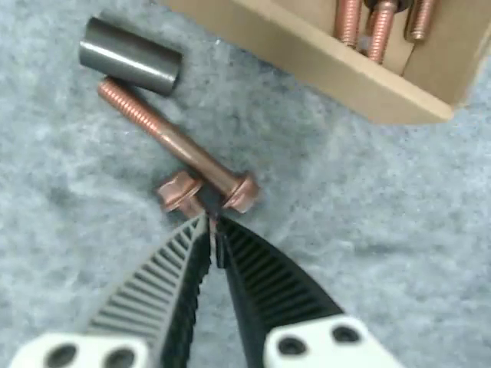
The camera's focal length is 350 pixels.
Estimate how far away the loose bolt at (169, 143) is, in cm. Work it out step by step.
True size ≈ 7.5 cm
Edge pixels: (98, 93), (254, 203)
Size in the image = sqrt((254 - 98)^2 + (203 - 93)^2) = 191 px
Depth = focal length * true size / size in the image = 350 * 7.5 / 191 = 13.7 cm
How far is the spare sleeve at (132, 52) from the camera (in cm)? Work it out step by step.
True size ≈ 1.7 cm
Edge pixels: (121, 80), (140, 36)
Size in the image = sqrt((140 - 121)^2 + (80 - 36)^2) = 48 px
Depth = focal length * true size / size in the image = 350 * 1.7 / 48 = 12.4 cm
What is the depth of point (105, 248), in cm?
14.2
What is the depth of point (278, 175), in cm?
14.7
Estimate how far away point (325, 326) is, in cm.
7.4
